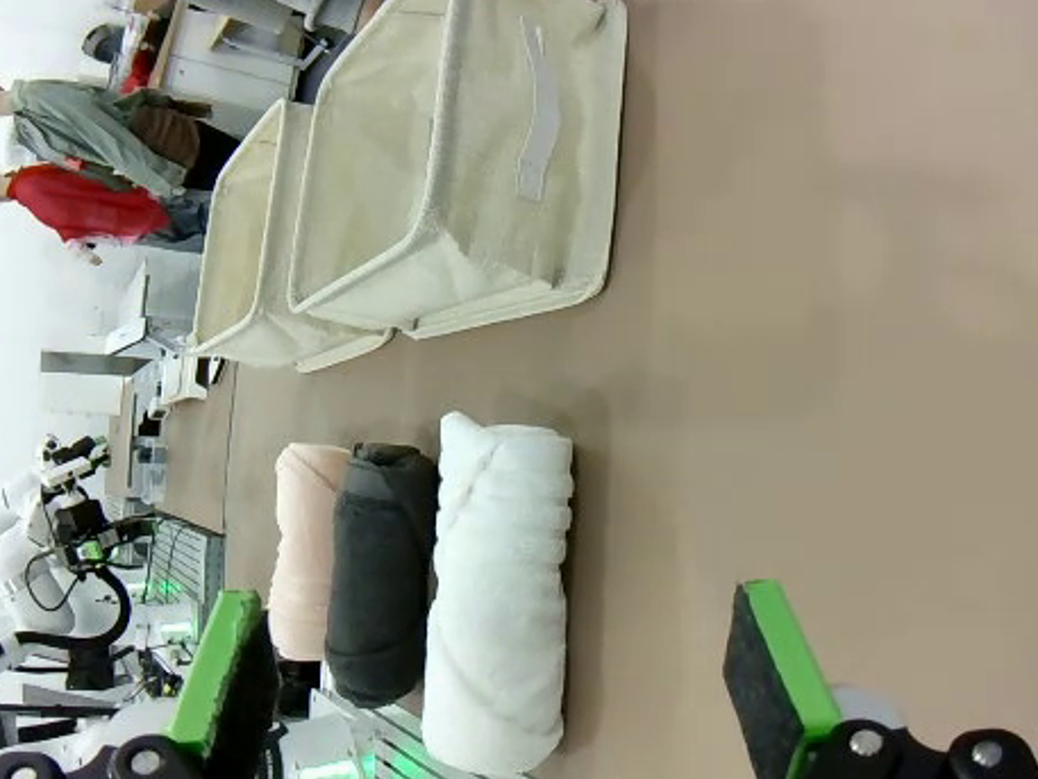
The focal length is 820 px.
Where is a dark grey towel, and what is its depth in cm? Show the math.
Pixel: (384, 525)
Edge pixels: (372, 707), (390, 445)
Apparent size = √((390 - 372)² + (707 - 445)²) = 263 px
Actual size ≈ 21.2 cm
Depth = focal length · actual size / apparent size = 820 · 21.2 / 263 = 66.1 cm
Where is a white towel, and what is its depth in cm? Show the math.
Pixel: (496, 623)
Edge pixels: (489, 772), (509, 426)
Apparent size = √((509 - 489)² + (772 - 426)²) = 347 px
Actual size ≈ 20.8 cm
Depth = focal length · actual size / apparent size = 820 · 20.8 / 347 = 49.2 cm
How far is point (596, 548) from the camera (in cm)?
48.7
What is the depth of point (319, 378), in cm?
94.7
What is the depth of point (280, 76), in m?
3.666
